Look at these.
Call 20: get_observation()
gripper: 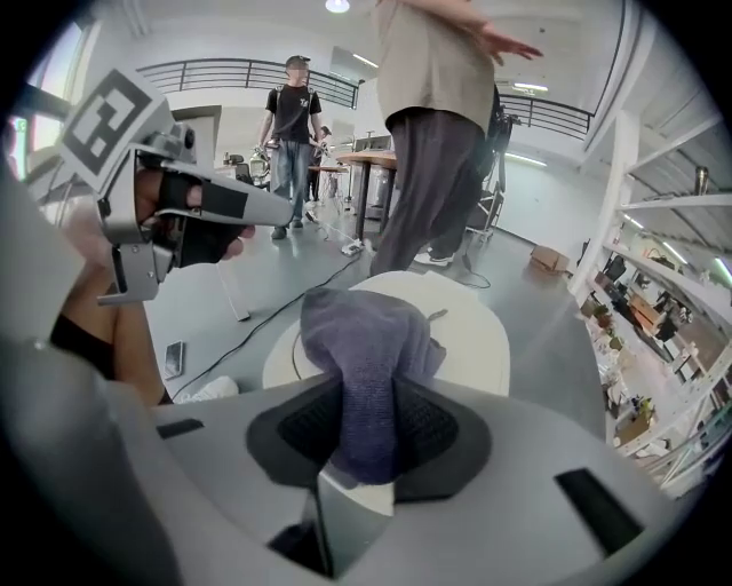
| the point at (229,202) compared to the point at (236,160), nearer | The point at (229,202) |
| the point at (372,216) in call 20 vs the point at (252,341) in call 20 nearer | The point at (252,341) in call 20 |
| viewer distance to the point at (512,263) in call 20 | 177.1 centimetres |
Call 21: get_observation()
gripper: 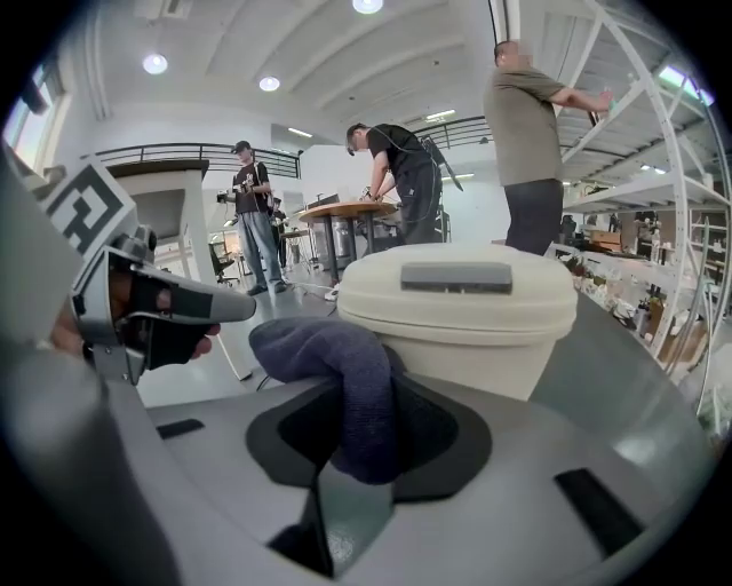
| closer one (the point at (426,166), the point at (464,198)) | The point at (426,166) |
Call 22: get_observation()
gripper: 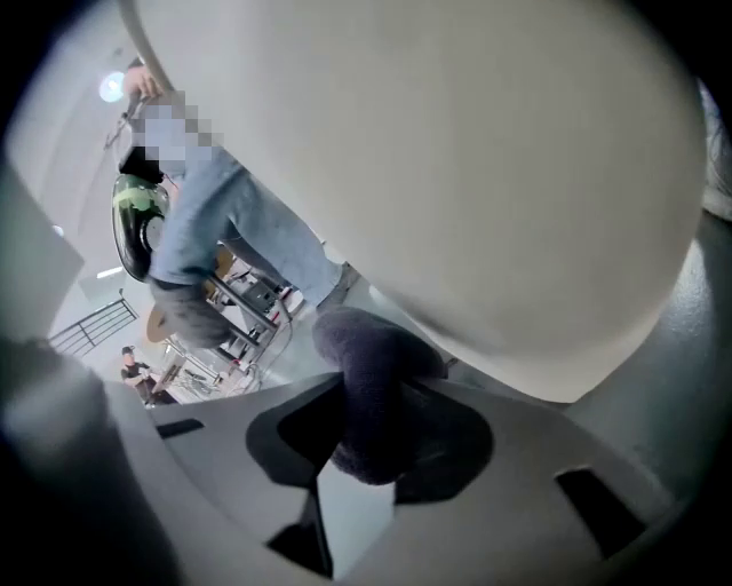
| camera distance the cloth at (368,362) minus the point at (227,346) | -165.5 centimetres |
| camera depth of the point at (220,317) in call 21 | 11.7 centimetres |
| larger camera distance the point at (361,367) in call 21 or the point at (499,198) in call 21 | The point at (499,198) in call 21 |
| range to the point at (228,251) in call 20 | 14.2 centimetres |
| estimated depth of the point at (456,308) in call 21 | 9.1 centimetres |
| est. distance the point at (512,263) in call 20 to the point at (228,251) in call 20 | 256.7 centimetres |
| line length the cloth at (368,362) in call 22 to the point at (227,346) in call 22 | 251.9 centimetres |
